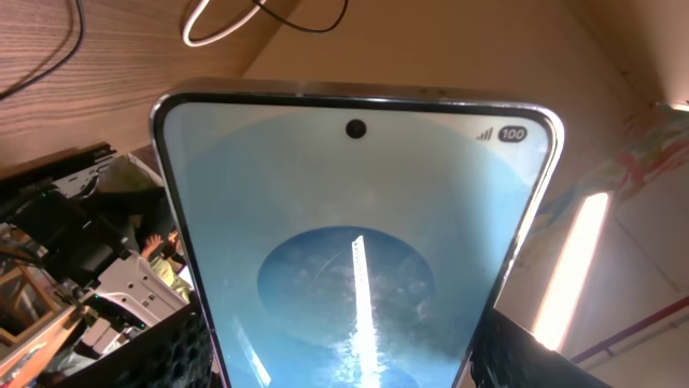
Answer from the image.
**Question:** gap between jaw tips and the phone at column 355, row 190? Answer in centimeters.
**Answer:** 4.3cm

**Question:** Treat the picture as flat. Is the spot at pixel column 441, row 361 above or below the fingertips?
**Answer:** below

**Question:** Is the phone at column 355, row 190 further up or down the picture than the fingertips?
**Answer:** up

